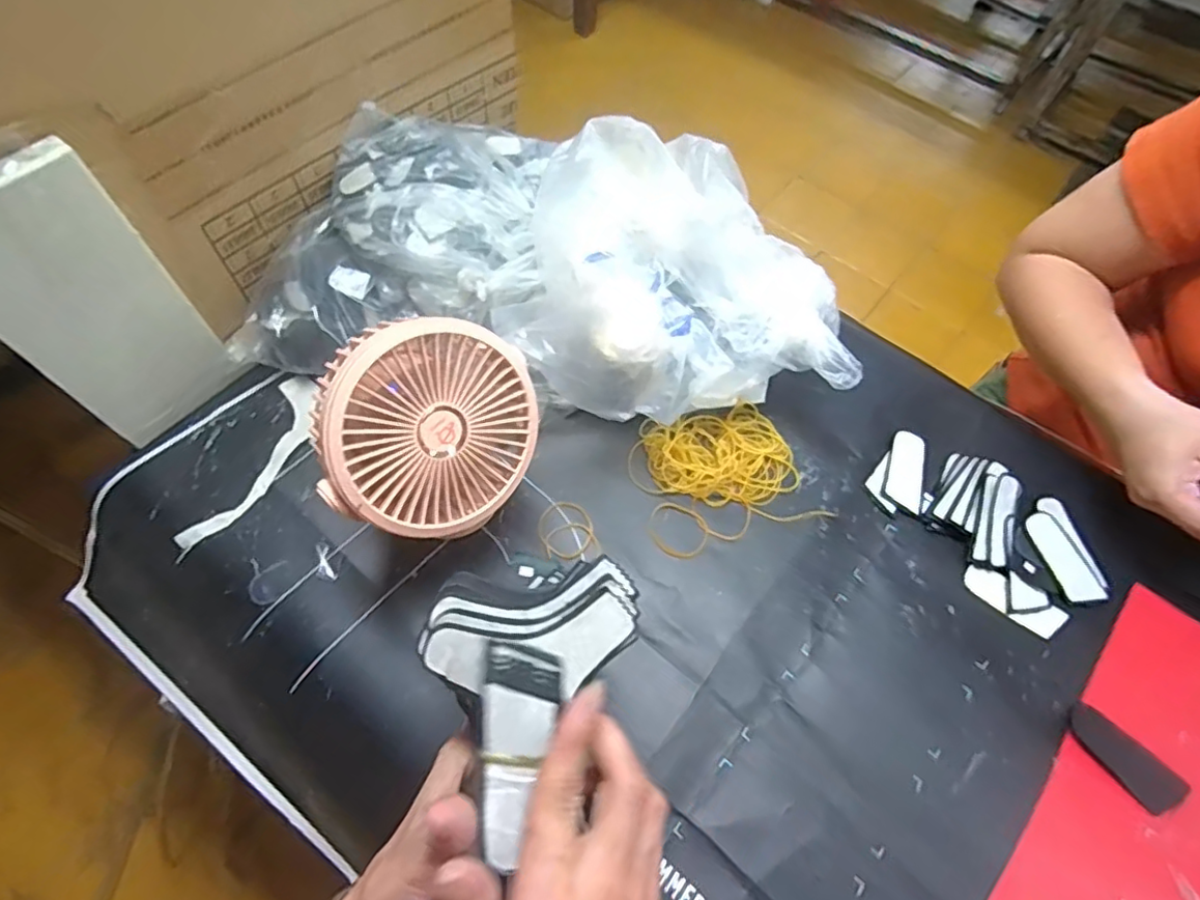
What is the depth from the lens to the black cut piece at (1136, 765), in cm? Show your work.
Opposite edges: (1070, 709), (1179, 806)
Real size parallel to the image plane ≈ 9.4 cm
Apparent size = sqrt((1179 - 1070)^2 + (806 - 709)^2) = 146 px
Focal length ≈ 640 px
Distance = focal length * real size / apparent size = 640 * 9.4 / 146 = 41.2 cm
